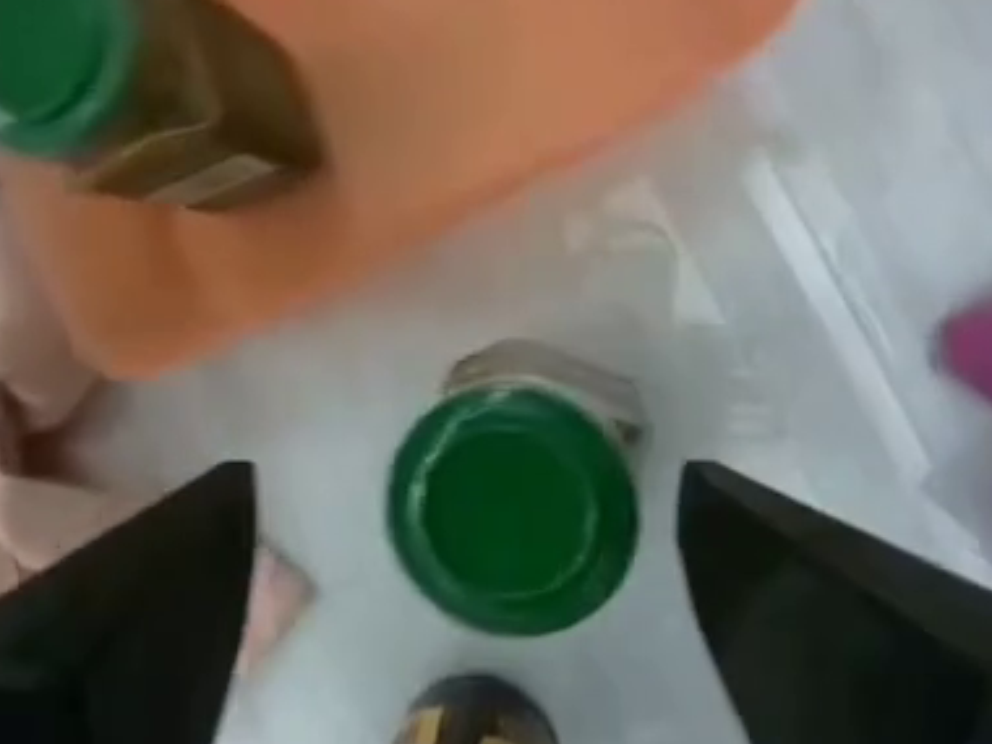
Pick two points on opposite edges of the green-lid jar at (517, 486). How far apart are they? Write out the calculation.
Actual size ≈ 4.2 cm
Endpoints: (389, 480), (634, 493)
Size in the image = √((634 - 389)² + (493 - 480)²) = 245 px
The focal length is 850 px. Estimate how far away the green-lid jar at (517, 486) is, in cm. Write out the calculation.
Depth = focal length · actual size / size in the image = 850 · 4.2 / 245 = 14.6 cm
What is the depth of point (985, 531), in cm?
22.9
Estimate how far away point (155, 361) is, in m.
0.217
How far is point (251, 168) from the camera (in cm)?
22.0
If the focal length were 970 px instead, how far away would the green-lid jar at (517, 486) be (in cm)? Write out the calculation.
Depth = focal length · actual size / size in the image = 970 · 4.2 / 245 = 16.6 cm
